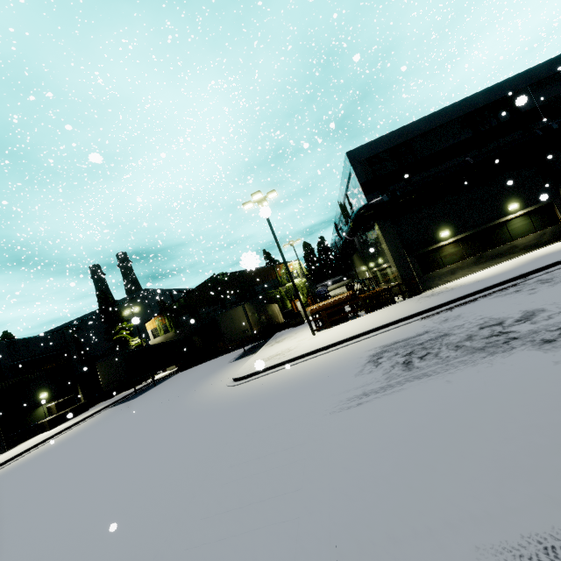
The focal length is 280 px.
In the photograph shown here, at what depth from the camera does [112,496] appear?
7031mm

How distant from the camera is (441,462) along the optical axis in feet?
13.0

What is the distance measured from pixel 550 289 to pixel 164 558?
12.8 meters

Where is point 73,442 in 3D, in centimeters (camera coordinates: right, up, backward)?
(-1180, -920, -1596)

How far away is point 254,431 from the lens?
7562mm

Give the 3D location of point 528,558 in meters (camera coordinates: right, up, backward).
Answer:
(2.20, -2.48, -2.50)

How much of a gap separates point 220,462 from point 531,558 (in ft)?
18.9

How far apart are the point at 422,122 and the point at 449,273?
10.4m

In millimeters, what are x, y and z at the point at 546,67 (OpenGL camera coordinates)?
(17042, 13617, -17969)

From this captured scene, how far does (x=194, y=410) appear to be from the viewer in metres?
12.3

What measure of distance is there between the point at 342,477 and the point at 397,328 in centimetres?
928

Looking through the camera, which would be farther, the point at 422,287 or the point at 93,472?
the point at 422,287

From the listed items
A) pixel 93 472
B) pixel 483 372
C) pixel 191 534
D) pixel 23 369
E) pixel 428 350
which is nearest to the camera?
pixel 191 534

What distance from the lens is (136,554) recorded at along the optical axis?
15.0 ft

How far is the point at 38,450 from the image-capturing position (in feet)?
57.7

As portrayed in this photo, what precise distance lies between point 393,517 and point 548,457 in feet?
6.62

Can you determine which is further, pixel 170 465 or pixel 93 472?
pixel 93 472

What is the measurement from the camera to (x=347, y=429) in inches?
228

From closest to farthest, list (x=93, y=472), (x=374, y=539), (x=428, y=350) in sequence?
(x=374, y=539)
(x=428, y=350)
(x=93, y=472)

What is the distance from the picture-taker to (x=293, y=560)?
3.37 metres

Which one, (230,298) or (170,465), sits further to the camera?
(230,298)

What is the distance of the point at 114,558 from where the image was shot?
4672mm

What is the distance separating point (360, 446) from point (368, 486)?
3.34 feet
